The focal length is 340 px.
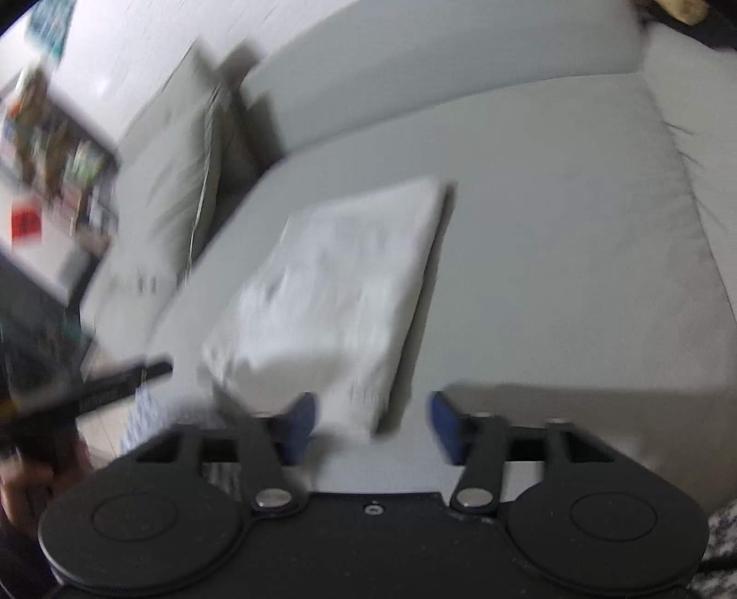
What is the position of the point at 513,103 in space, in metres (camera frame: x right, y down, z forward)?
(0.185, -0.294, 0.376)

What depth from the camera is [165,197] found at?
2.171ft

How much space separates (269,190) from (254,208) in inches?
1.91

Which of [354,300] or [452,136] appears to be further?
[452,136]

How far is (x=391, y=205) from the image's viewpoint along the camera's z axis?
1.234ft

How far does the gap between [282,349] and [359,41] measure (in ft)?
1.89

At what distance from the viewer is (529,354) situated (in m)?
0.19

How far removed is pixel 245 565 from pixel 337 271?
317mm

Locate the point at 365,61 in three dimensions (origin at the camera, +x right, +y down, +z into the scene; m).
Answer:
(-0.024, -0.481, 0.509)

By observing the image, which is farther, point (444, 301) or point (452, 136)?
point (452, 136)

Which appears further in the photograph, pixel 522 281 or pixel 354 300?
pixel 354 300

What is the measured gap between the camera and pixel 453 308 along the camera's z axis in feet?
0.80

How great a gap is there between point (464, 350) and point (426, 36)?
538 mm

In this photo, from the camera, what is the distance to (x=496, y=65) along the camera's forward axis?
0.41 metres

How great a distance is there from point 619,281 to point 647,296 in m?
0.02

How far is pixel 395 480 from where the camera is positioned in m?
0.19

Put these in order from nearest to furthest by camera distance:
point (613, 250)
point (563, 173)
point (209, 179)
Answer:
point (613, 250)
point (563, 173)
point (209, 179)

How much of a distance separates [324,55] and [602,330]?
0.69 m

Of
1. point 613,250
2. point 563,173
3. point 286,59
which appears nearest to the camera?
point 613,250

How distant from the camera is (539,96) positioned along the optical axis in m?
0.36

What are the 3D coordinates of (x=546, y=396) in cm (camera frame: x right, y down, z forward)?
(9.2, 4.2, 17.0)

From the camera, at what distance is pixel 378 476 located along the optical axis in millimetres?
195

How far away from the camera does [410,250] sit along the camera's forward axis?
0.31 m
